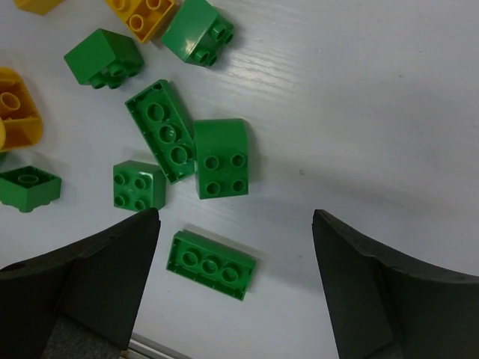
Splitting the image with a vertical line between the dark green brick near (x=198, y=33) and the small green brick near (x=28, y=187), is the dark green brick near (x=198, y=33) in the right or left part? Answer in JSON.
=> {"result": "right"}
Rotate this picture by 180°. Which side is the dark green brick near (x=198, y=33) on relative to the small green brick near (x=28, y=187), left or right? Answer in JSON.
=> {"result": "left"}
